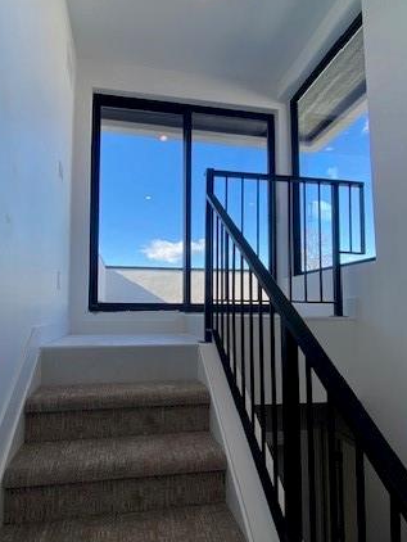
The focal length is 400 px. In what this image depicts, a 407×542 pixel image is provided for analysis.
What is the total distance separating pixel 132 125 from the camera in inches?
159

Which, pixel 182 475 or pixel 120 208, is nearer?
pixel 182 475

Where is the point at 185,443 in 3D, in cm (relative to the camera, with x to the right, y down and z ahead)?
(-8, 75, 170)

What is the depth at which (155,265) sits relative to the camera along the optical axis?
3.90 meters

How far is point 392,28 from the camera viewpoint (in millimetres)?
2564

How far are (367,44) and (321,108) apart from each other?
3.20 feet

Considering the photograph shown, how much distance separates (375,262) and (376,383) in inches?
30.4

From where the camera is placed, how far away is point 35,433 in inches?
67.8

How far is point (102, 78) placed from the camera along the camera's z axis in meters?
3.79

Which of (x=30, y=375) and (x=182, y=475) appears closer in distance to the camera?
(x=182, y=475)

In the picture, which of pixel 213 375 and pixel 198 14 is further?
pixel 198 14

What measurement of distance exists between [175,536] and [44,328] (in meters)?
1.39

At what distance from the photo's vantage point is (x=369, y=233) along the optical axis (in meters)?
2.87

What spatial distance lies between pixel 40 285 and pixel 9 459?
41.2 inches

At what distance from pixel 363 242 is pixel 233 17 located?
213 cm

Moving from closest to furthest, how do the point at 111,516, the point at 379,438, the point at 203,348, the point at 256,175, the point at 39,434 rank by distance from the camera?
1. the point at 379,438
2. the point at 111,516
3. the point at 39,434
4. the point at 203,348
5. the point at 256,175

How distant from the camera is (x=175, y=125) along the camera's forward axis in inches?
162

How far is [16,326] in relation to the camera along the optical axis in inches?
67.2

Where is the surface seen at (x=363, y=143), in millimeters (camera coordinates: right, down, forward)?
(1193, -954, 3026)

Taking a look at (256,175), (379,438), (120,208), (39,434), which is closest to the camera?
(379,438)

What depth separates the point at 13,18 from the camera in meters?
1.61

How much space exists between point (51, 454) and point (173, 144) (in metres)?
3.28

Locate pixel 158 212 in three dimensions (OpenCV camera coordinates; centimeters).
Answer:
(-46, -58, 395)
